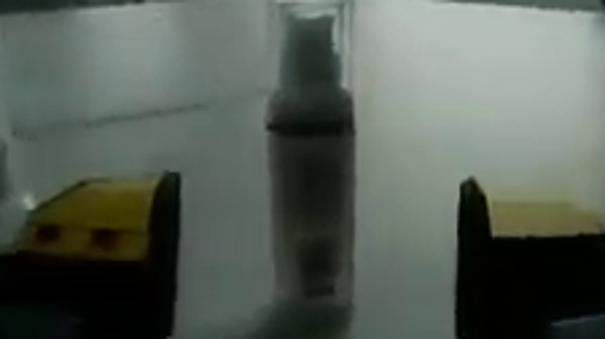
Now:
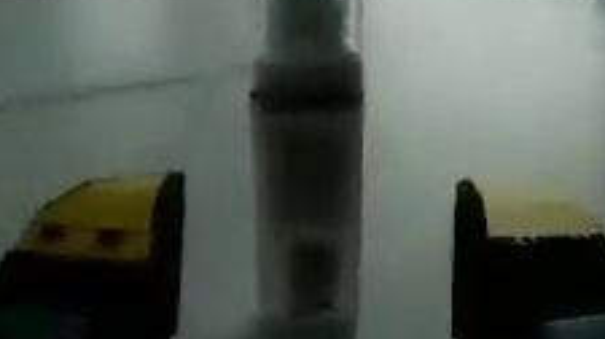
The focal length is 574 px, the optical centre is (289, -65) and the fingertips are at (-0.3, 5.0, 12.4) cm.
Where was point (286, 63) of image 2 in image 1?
[296, 101]
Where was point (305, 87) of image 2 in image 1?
[311, 119]
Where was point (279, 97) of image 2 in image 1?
[291, 126]
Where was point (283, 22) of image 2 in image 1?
[293, 69]
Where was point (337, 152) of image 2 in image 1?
[336, 168]
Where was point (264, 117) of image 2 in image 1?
[279, 141]
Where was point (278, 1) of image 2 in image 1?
[288, 49]
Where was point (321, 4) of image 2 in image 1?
[322, 55]
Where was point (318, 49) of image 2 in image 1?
[321, 91]
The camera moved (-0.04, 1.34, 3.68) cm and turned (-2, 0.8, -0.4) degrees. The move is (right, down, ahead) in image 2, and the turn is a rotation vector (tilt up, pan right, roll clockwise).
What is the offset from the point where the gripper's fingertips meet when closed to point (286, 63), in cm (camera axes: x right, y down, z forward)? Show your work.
Same point in image 1: (296, 101)
Lens distortion: too large to triangulate
Depth by eye ≈ 13.5 cm
Right of the camera = (x - centre x) * depth / focal length = (286 - 289) * 13.5 / 574 = -0.1 cm
Down from the camera = (y - centre y) * depth / focal length = (63 - (-65)) * 13.5 / 574 = 3.0 cm
From the fingertips = (right, down, depth) - fingertips = (-0.1, 3.0, 13.5) - (-0.3, 5.0, 12.4) = (0.2, -2.0, 1.1) cm
Between the fingers? no
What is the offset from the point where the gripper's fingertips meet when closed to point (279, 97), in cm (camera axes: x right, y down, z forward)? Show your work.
Same point in image 1: (291, 126)
Lens distortion: small
Corrected for the turn = (291, 126) rotated by (2, -0.8, 0.4) degrees = (282, 104)
Parallax in y = 104 - 97 = 7 px, too small to triangulate
Depth by eye ≈ 13.4 cm
Right of the camera = (x - centre x) * depth / focal length = (279 - 289) * 13.4 / 574 = -0.2 cm
Down from the camera = (y - centre y) * depth / focal length = (97 - (-65)) * 13.4 / 574 = 3.8 cm
From the fingertips = (right, down, depth) - fingertips = (-0.2, 3.8, 13.4) - (-0.3, 5.0, 12.4) = (0.1, -1.2, 1.0) cm
Between the fingers? maybe
